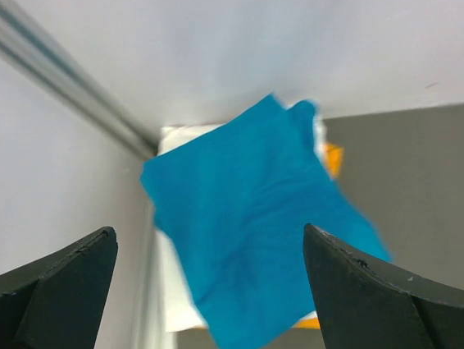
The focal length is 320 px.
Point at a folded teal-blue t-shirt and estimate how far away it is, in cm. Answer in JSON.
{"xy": [259, 233], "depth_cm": 28.1}
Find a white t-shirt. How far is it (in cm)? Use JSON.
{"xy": [179, 300], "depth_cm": 31.9}
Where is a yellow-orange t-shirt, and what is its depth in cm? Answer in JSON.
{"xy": [334, 157], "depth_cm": 35.6}
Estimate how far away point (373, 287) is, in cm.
8.4
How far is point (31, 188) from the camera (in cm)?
29.5
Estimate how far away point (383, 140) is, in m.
0.355
